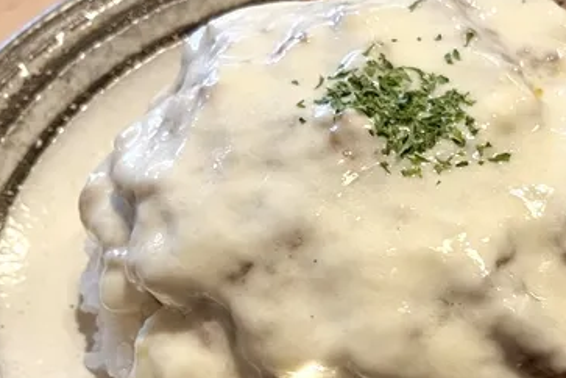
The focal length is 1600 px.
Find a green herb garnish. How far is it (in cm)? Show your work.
Position in the image: (409, 113)
Edge pixels: (334, 72), (502, 161)
Span in the image = √((502 - 334)² + (161 - 72)²) = 190 px
True span ≈ 4.0 cm
Distance from the camera = focal length × true span / span in the image = 1600 × 4.0 / 190 = 33.7 cm
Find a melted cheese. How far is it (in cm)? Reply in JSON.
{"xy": [395, 261], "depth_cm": 31.8}
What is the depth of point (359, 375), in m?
0.320
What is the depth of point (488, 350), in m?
0.319
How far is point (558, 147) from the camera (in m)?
0.335
